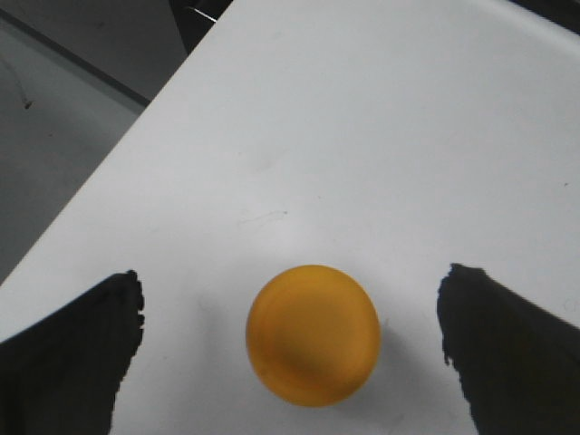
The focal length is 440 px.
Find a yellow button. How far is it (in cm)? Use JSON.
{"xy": [313, 330], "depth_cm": 12.7}
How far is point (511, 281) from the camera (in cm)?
20.7
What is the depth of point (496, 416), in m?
0.085
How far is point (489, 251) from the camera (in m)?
0.211
